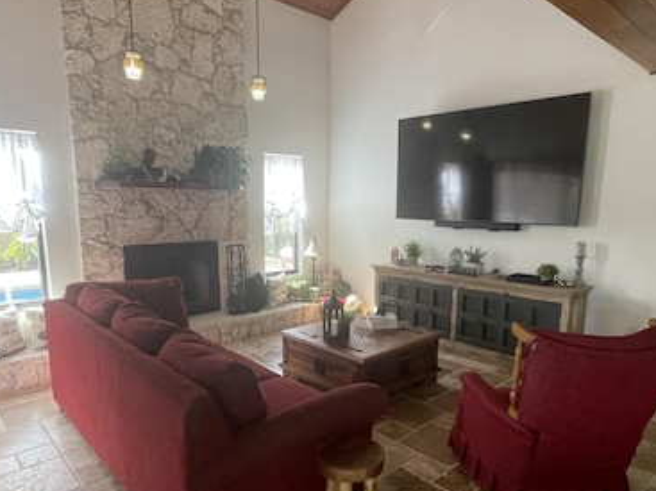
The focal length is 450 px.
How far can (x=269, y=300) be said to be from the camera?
5550 millimetres

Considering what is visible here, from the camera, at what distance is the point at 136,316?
93.2 inches

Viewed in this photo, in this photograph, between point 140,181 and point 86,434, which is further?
point 140,181

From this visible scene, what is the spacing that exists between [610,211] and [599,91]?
1.04 metres

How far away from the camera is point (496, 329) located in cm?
438

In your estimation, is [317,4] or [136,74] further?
[317,4]

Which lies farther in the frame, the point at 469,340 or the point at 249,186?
the point at 249,186

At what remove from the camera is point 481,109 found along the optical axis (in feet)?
15.4

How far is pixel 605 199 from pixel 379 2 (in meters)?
3.44

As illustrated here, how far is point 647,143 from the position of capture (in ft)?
12.6

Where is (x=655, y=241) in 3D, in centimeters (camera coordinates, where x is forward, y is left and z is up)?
(381, -271, 0)

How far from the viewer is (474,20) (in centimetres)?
485

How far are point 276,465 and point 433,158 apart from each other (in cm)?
398

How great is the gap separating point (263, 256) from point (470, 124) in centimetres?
283

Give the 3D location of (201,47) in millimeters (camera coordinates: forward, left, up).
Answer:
(5111, 1370, 2094)

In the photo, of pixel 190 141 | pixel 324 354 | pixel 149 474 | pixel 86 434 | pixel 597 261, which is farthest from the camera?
pixel 190 141

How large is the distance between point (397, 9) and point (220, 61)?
6.91ft

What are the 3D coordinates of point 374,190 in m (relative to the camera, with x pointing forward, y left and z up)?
(5.86, -0.59, 0.66)

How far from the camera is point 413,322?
5062 mm

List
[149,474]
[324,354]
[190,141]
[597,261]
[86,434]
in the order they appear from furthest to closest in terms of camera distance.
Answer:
[190,141], [597,261], [324,354], [86,434], [149,474]

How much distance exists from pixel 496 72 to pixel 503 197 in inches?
49.7

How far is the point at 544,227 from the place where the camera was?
4.47 metres

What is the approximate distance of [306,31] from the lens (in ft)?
19.7
